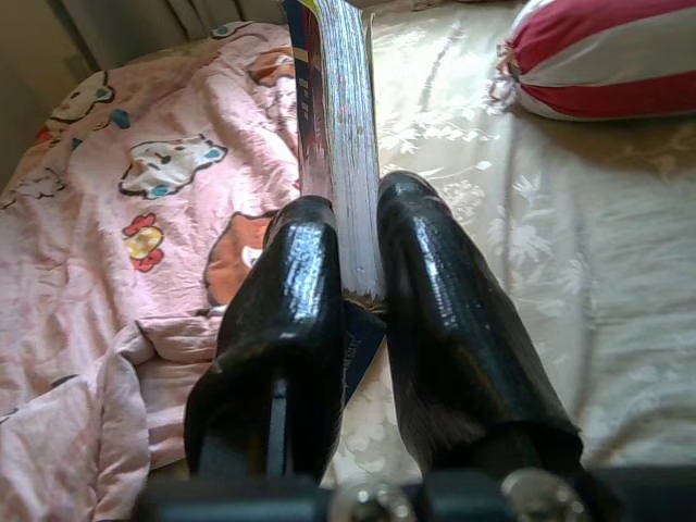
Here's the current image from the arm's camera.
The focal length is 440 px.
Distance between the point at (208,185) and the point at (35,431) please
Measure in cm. 43.8
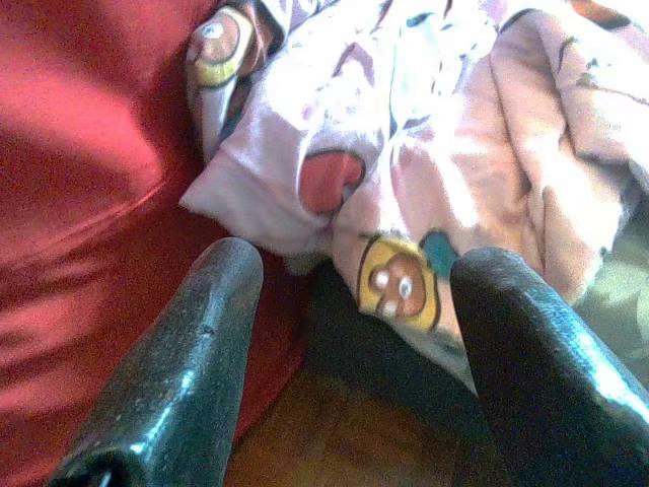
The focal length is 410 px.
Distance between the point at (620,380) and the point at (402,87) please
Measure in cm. 31.8
